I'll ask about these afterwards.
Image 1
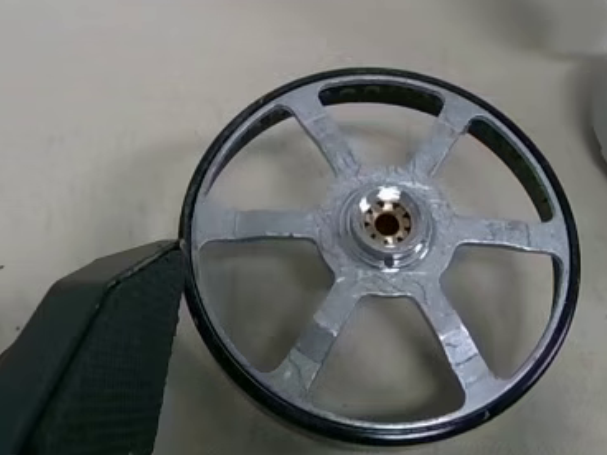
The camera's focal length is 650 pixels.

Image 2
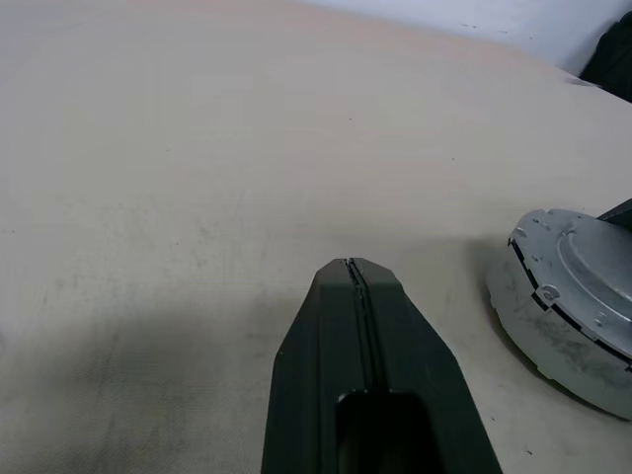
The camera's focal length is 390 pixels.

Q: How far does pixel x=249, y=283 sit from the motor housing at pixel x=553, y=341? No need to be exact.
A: About 117 mm
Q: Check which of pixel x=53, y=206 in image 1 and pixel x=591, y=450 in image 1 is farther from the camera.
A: Pixel x=53, y=206 in image 1
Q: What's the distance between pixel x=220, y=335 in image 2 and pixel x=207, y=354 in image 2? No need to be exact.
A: About 8 mm
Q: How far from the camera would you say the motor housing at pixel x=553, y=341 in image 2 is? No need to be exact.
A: About 143 mm
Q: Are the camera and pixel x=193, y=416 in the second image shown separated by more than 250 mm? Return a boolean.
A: False
